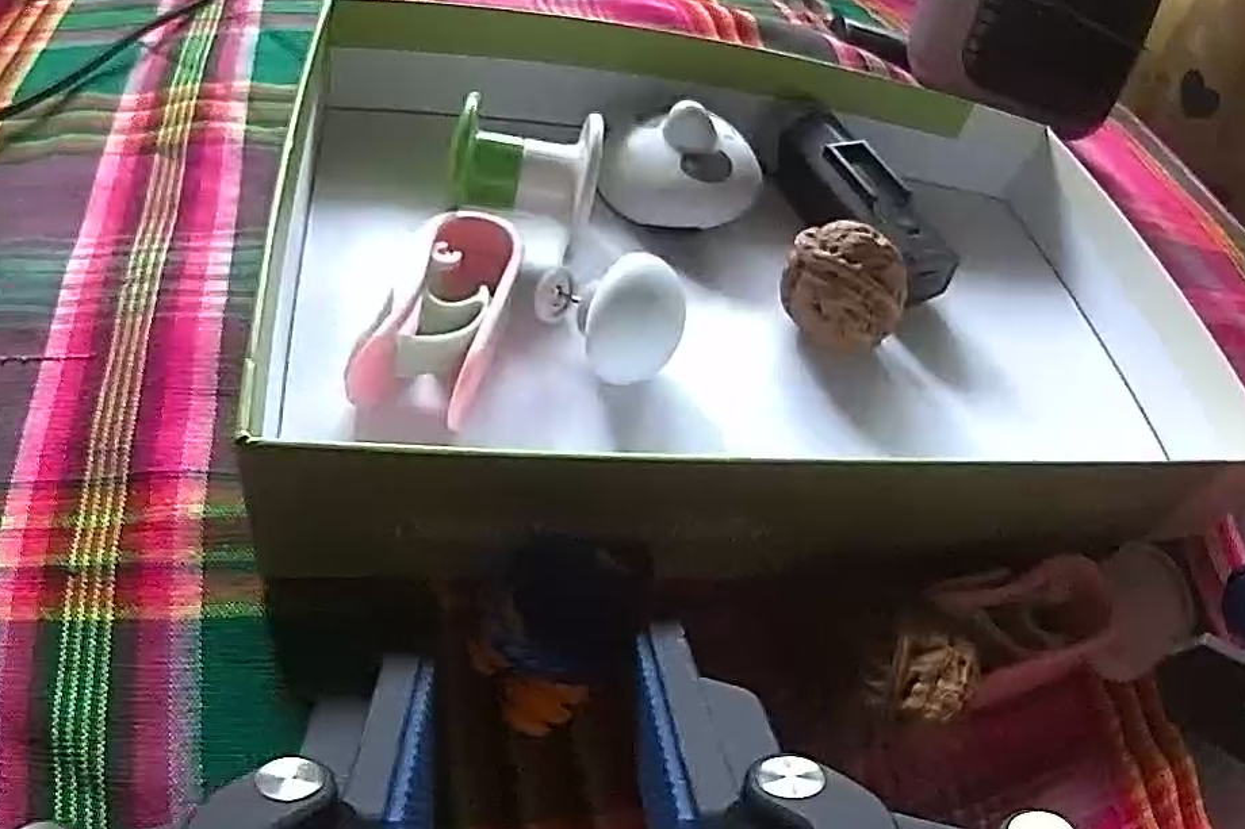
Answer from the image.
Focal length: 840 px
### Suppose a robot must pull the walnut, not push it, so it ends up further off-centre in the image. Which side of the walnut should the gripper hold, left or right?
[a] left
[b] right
b

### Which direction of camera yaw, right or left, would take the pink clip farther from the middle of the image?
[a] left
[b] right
b

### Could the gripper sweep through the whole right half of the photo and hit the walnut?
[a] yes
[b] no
a

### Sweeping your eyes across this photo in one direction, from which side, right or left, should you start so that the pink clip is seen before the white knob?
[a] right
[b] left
b

